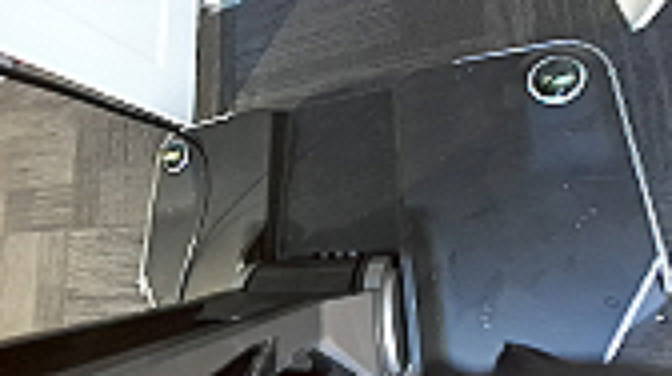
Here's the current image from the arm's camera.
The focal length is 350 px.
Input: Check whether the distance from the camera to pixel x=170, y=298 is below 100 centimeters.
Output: Yep.
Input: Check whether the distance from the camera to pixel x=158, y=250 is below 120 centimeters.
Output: Yep.
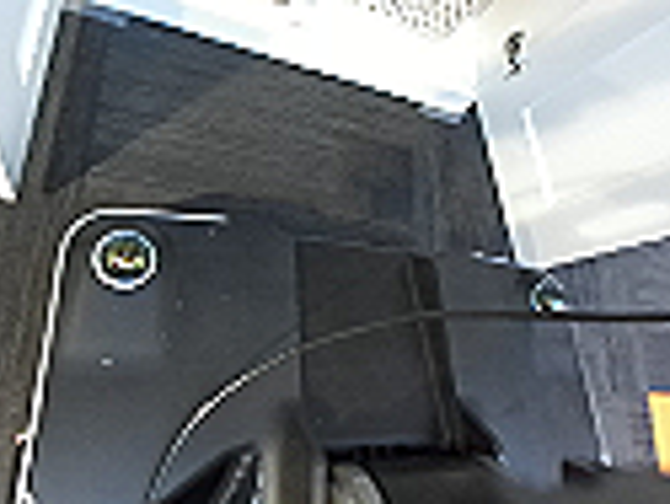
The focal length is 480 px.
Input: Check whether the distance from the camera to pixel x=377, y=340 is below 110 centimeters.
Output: Yep.
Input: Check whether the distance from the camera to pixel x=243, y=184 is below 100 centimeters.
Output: Yep.
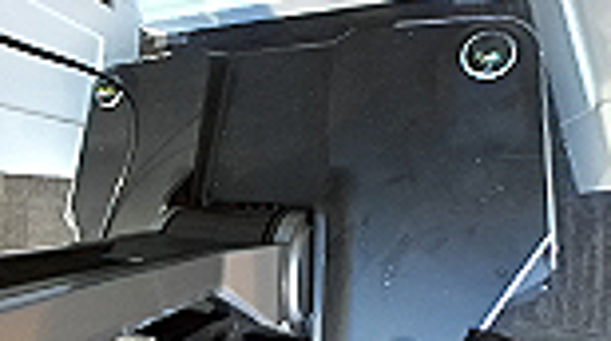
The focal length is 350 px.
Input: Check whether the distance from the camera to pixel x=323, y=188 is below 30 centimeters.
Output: Nope.
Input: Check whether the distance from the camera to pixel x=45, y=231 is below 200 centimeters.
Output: Yep.
